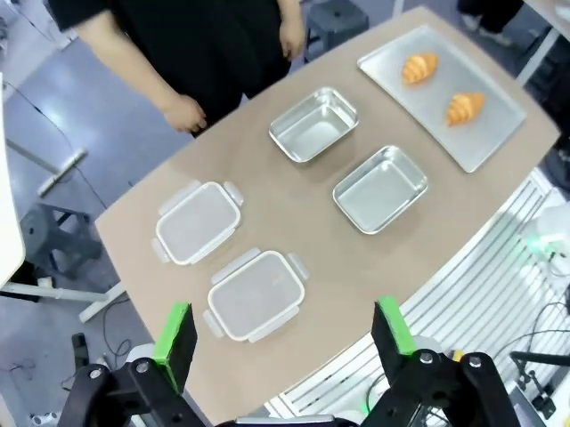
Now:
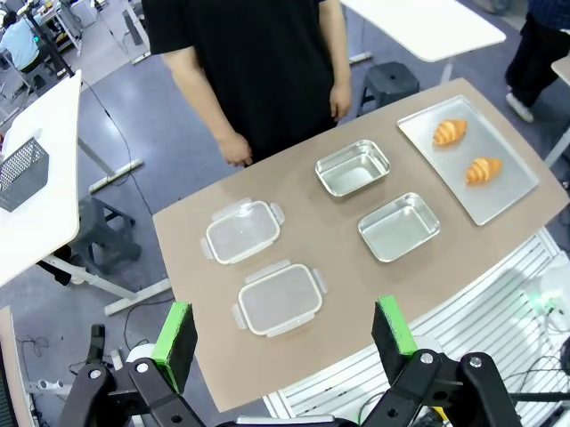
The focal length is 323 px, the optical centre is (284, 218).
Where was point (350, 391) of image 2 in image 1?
[352, 376]
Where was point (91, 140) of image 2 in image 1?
[27, 142]
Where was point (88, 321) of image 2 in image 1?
[66, 333]
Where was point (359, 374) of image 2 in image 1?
[360, 355]
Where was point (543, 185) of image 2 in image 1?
[531, 118]
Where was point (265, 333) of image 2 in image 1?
[247, 337]
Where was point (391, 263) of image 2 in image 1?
[378, 234]
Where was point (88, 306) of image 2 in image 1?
[62, 318]
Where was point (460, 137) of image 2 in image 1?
[432, 72]
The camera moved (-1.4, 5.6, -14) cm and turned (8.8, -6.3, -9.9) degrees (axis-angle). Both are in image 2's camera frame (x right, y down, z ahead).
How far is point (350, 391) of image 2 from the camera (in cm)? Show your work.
In image 1: (352, 376)
Lens distortion: too large to triangulate
Depth by eye ≈ 76.6 cm
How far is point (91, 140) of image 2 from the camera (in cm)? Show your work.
In image 1: (27, 142)
Lens distortion: too large to triangulate
Depth by eye ≈ 244.7 cm
